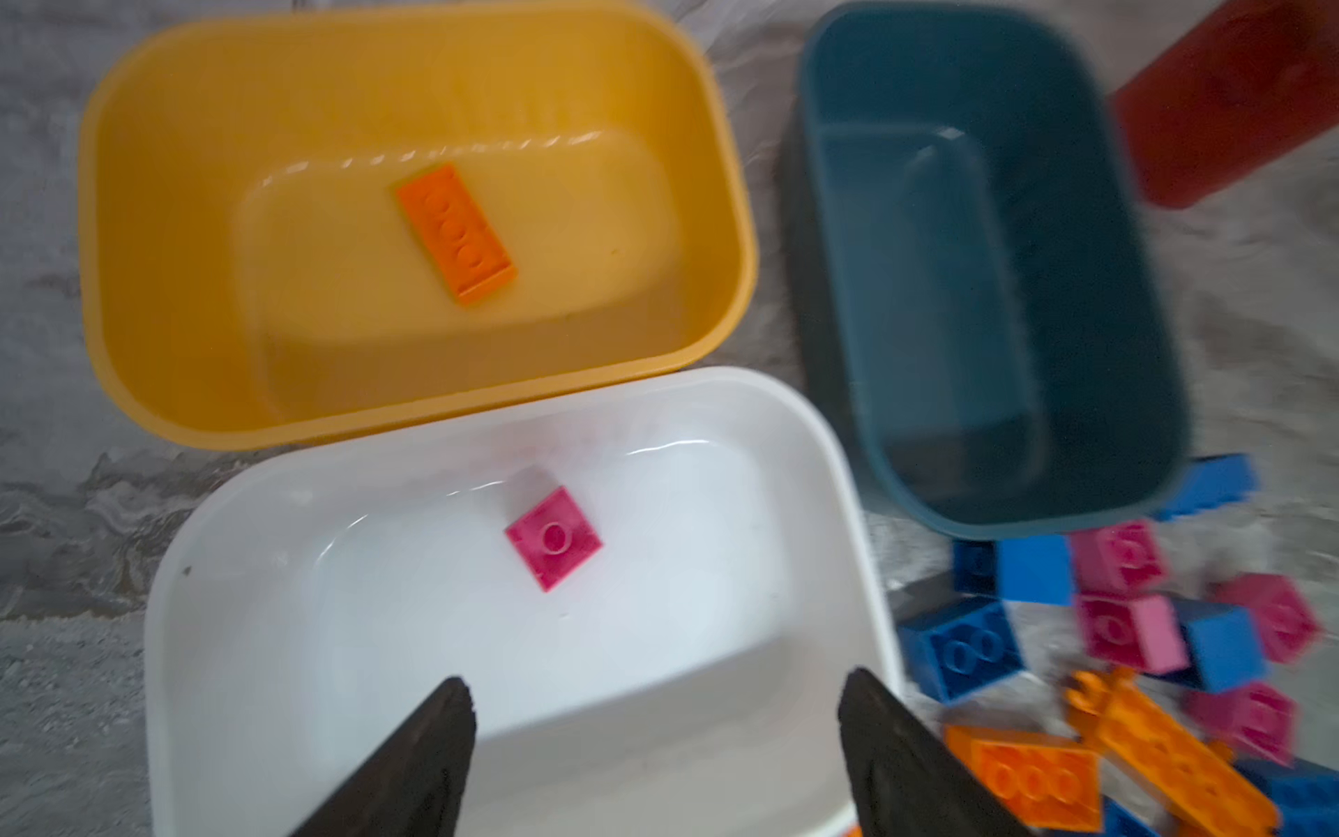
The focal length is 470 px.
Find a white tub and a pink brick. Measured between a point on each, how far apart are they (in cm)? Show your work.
White tub: at (239, 653), depth ≈ 17.2 cm
Pink brick: at (553, 538), depth ≈ 21.0 cm
Difference in the image plane ≈ 11.2 cm
Depth difference = 21.0 − 17.2 = 3.8 cm
Straight-line distance = √(difference in the image plane² + depth difference²) = √(11.2² + 3.8²) = 11.8 cm
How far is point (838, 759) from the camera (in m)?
0.18
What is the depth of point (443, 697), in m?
0.09
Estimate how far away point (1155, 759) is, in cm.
23.1
